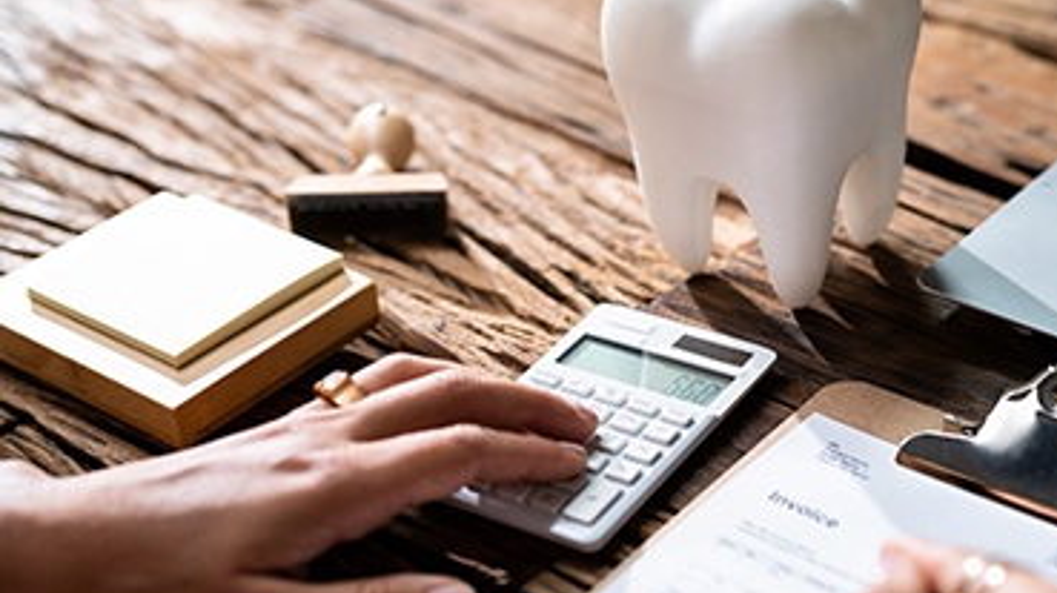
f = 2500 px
Query: Wider than 0.1 metres? I mean the yellow sticky note pad at [179, 276]. Reply YES or NO.
Result: NO
Query: What distance is the yellow sticky note pad at [179, 276] from the camera at? Reply in plain English.
Result: Close to 0.959 metres.
Query: What's the camera depth reading for the metal clipboard clip at [1038, 454]? Reply in plain English.
Result: The metal clipboard clip at [1038, 454] sits about 0.886 metres away.
